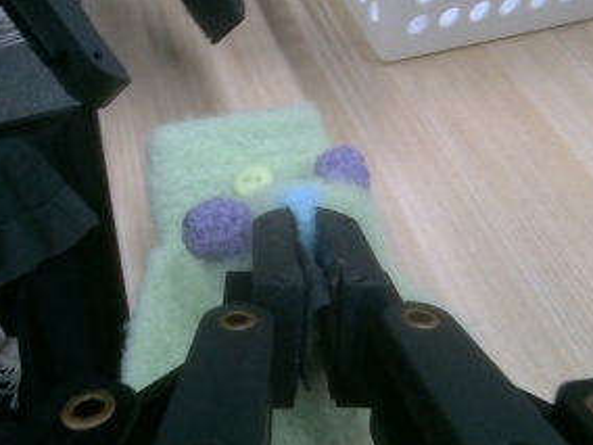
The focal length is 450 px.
In camera coordinates, pixel (266, 268) has a depth of 0.08 m.
In camera coordinates, pixel (393, 88) has a depth of 0.22 m.
In camera coordinates, pixel (587, 220) has a depth of 0.18 m.
In camera coordinates, pixel (191, 258) has a depth of 0.14 m.
In camera coordinates, pixel (49, 128) has a depth of 0.32 m.
In camera coordinates, pixel (318, 197) has a depth of 0.13 m.
The estimated depth of pixel (535, 295) from the camera is 0.17 m.
